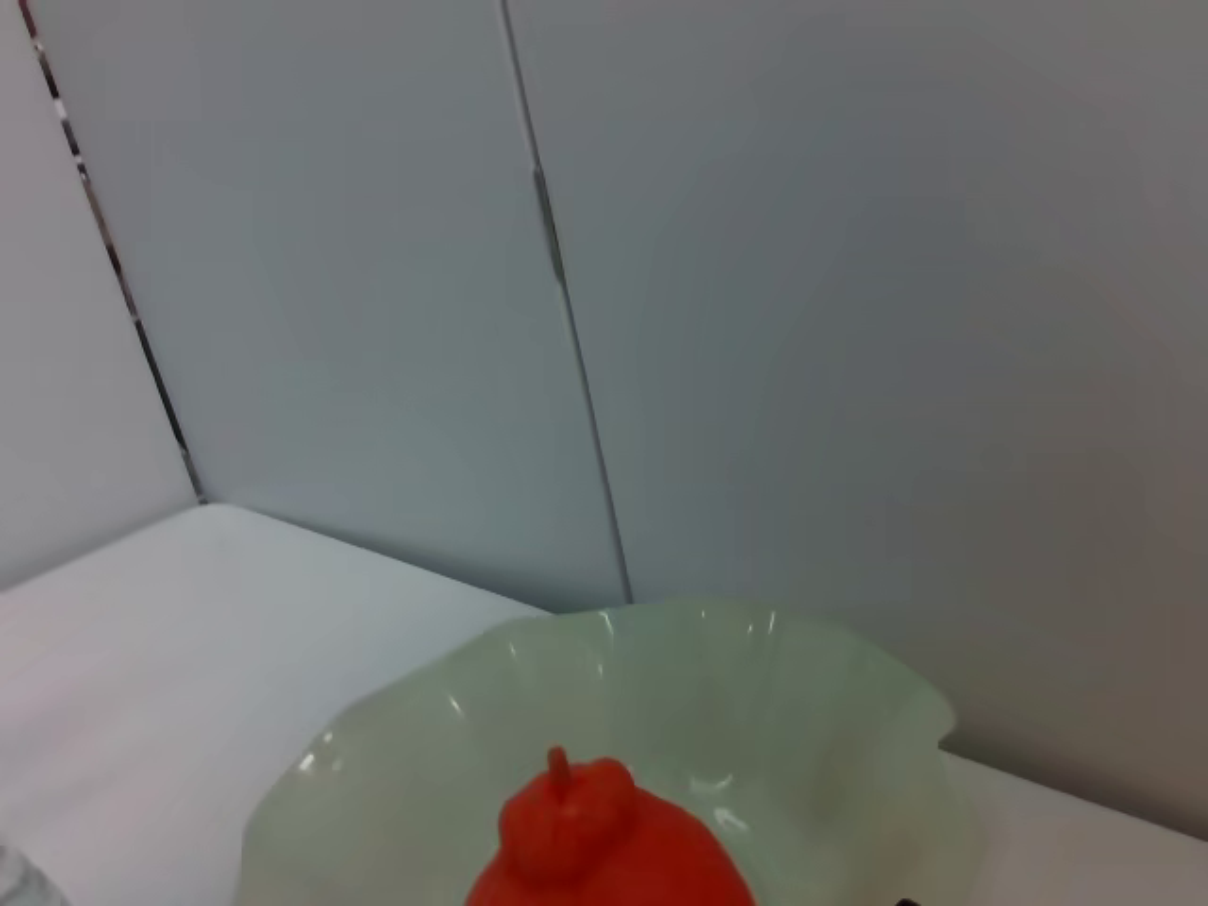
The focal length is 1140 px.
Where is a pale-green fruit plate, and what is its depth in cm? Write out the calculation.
Pixel: (814, 697)
Opposite edges: (304, 753), (937, 753)
Apparent size = 937 - 304 = 633 px
True size ≈ 21.5 cm
Distance from the camera = focal length · true size / apparent size = 1140 · 21.5 / 633 = 38.7 cm
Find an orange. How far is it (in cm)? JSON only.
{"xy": [595, 848], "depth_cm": 29.4}
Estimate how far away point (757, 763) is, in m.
0.405
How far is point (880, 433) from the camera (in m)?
0.402
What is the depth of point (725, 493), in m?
0.466
